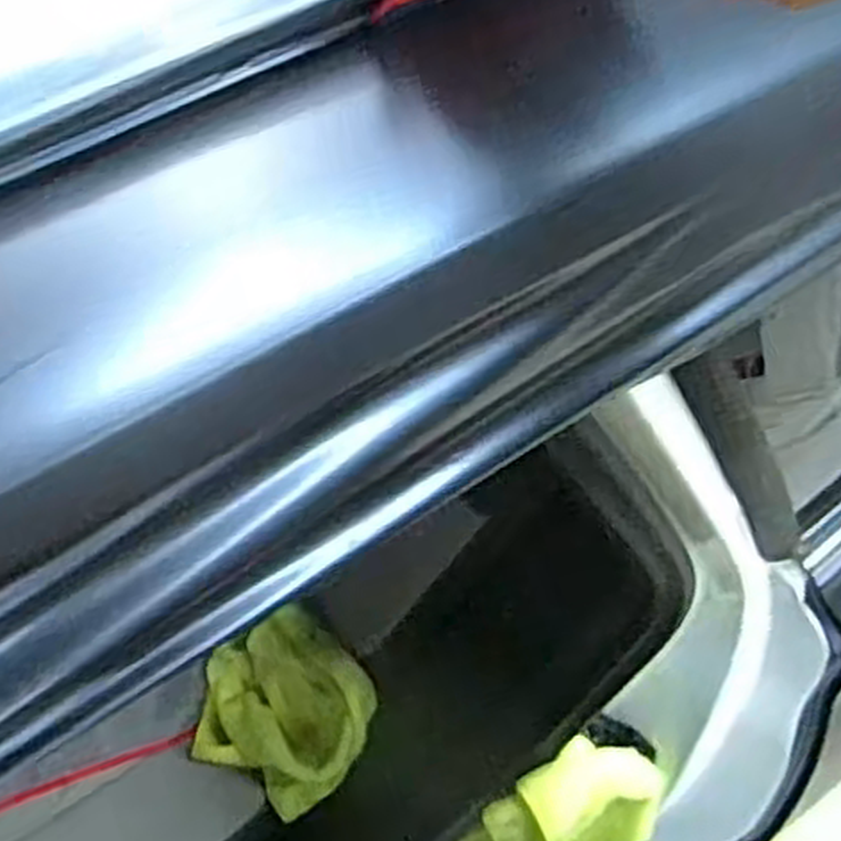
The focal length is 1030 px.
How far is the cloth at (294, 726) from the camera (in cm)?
108.1
